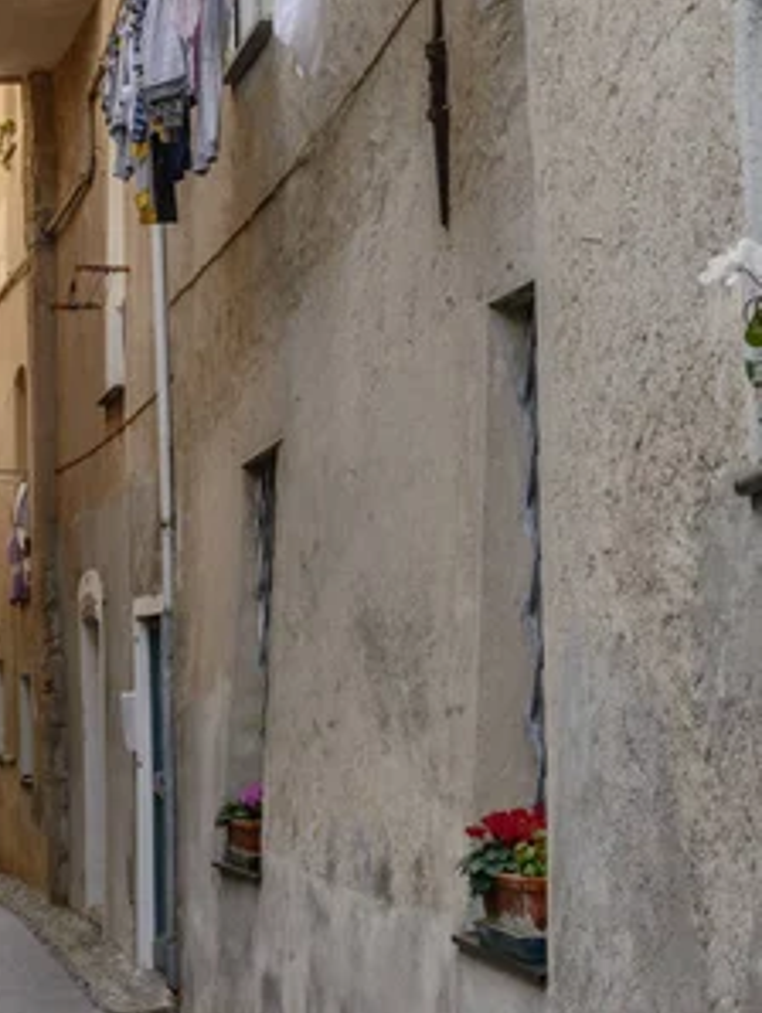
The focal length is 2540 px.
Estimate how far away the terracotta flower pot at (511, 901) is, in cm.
649.2
